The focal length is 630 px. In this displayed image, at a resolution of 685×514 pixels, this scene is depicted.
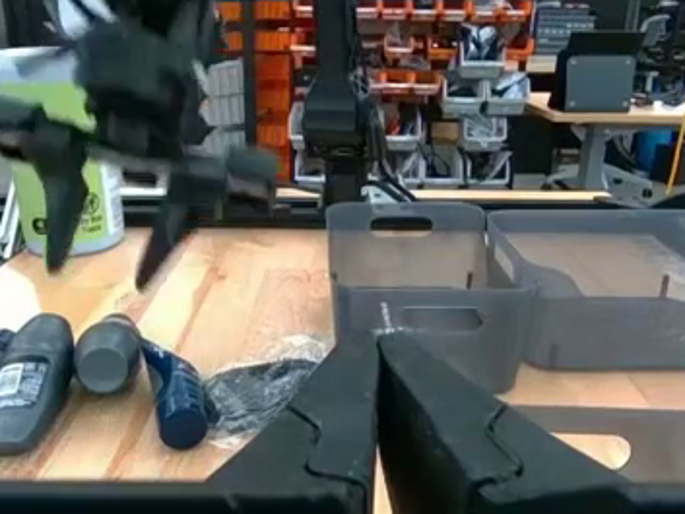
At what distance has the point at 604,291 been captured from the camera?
0.58 m

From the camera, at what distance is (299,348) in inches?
19.01

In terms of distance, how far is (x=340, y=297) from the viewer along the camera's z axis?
0.40m

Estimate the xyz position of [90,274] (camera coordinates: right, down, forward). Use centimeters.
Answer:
(-25.0, 1.7, 61.0)

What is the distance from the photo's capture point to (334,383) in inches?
3.22

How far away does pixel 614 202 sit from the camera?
80.1cm

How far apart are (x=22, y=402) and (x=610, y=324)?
1.282 feet

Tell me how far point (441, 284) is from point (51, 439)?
13.74 inches

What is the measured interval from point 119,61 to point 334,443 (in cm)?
31.2

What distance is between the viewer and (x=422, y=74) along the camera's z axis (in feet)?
7.47

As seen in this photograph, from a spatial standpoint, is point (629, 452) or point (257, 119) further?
point (257, 119)

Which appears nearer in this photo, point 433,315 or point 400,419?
point 400,419

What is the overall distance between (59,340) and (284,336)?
17.0 centimetres

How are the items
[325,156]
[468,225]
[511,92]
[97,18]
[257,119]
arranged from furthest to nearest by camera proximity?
[257,119] → [511,92] → [325,156] → [468,225] → [97,18]

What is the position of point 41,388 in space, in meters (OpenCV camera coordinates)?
(-0.185, 0.081, 0.377)

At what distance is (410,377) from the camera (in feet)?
0.27

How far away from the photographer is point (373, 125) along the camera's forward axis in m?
0.72

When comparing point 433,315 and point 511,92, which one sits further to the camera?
point 511,92

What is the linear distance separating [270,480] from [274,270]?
57.5 cm

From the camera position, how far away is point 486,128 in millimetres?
2269

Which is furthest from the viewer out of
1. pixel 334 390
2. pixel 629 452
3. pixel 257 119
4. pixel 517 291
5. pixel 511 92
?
pixel 257 119

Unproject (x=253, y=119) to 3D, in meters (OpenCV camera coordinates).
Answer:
(-0.390, -0.596, 2.700)

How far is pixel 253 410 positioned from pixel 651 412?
23.2 cm
